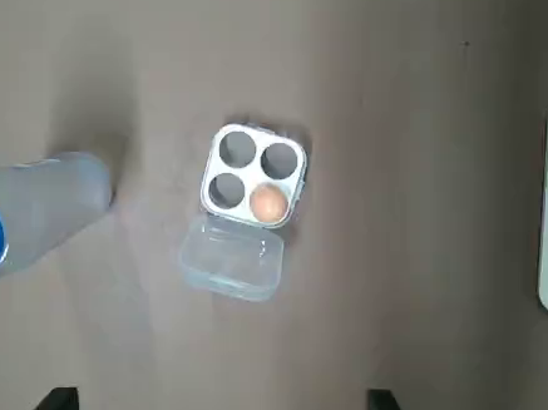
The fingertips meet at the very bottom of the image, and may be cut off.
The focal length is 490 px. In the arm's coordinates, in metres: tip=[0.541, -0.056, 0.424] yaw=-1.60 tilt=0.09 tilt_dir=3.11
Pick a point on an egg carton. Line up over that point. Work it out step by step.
Egg carton: at (252, 177)
Spot straight below the gripper: (250, 210)
Gap right in the picture ~ 0.003 m
Gap up in the picture ~ 0.035 m
Picture right, in the arm's axes = (cos(yaw), sin(yaw)) = (cos(-1.60), sin(-1.60)) = (-0.029, -1.000)
Picture up, in the arm's axes = (-sin(yaw), cos(yaw)) = (1.000, -0.029)
Move = gap right * picture right + gap up * picture up = 0.003 * (-0.029, -1.000) + 0.035 * (1.000, -0.029) = (0.035, -0.004) m
Goal = tip + move = (0.541, -0.056) + (0.035, -0.004) = (0.576, -0.060) m
Length of the move = sqrt(0.035**2 + (-0.004)**2) = 0.035 m
Lined up before moving (within 0.02 m)? 0.035 >= 0.02, so no
